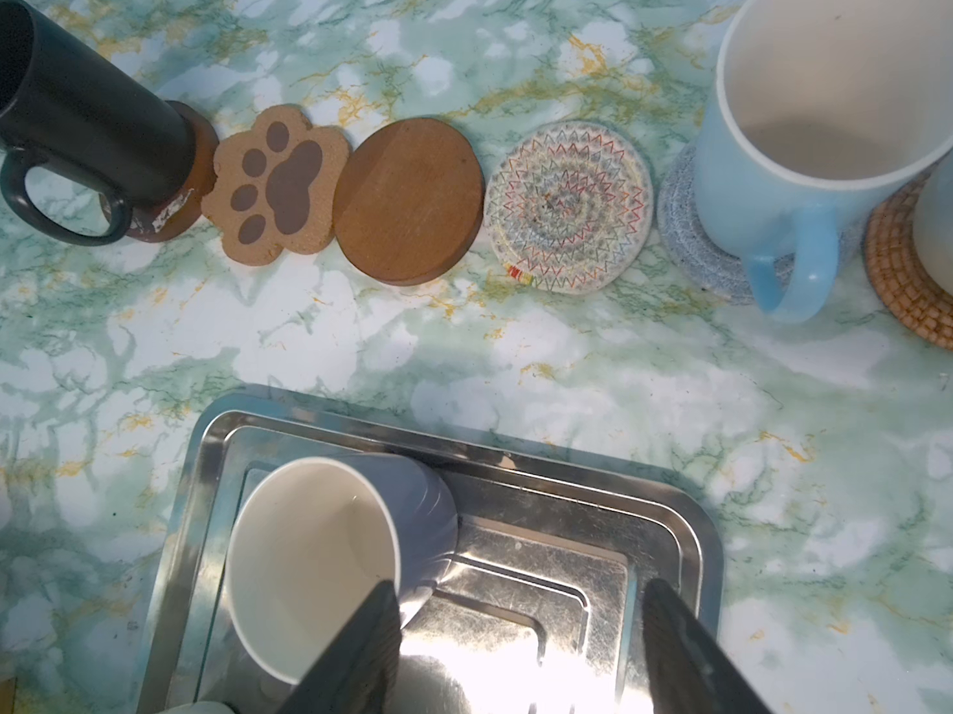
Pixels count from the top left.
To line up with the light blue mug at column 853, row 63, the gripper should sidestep right.
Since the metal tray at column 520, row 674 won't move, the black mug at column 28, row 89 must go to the right in the image to meet it.
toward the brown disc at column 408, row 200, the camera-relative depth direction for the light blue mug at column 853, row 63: farther
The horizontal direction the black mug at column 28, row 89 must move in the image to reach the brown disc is right.
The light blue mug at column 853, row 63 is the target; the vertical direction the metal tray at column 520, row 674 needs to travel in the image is up.
